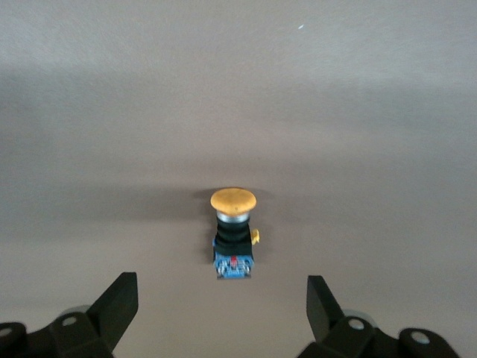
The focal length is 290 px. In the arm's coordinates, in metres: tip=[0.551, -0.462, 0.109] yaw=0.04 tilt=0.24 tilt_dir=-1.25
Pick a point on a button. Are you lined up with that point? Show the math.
Button: at (234, 233)
Spot straight below the gripper: (221, 224)
Error right in the picture ≈ 0.011 m
Error up in the picture ≈ -0.008 m
Picture right, in the arm's axes = (cos(yaw), sin(yaw)) = (cos(0.04), sin(0.04)) = (0.999, 0.040)
Picture up, in the arm's axes = (-sin(yaw), cos(yaw)) = (-0.040, 0.999)
Move = error right × picture right + error up × picture up = 0.011 × (0.999, 0.040) + (-0.008) × (-0.040, 0.999) = (0.011, -0.008) m
Target = tip + move = (0.551, -0.462) + (0.011, -0.008) = (0.562, -0.470) m
Length of the move = √(0.011² + (-0.008)²) = 0.014 m
Lined up (within 0.02 m)? 0.014 < 0.02, so yes
